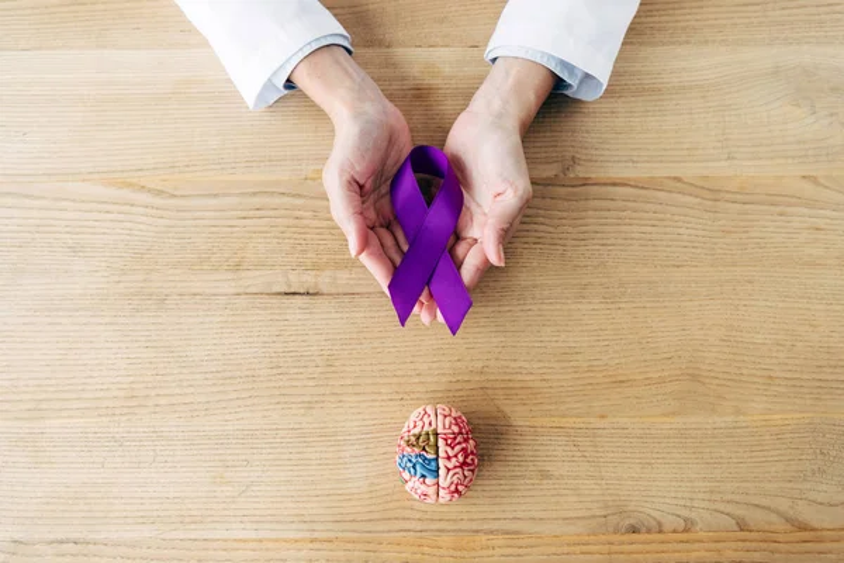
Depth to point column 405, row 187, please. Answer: Looks like 74.9 centimeters.
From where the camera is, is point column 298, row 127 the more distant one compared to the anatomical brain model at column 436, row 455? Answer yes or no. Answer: yes
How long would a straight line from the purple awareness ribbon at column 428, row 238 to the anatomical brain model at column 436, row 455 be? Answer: Looks like 17.3 centimeters.
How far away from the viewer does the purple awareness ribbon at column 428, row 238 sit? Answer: 73.4 centimeters from the camera.
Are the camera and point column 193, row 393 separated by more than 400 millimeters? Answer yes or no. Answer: yes
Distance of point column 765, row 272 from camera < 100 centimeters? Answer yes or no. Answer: yes
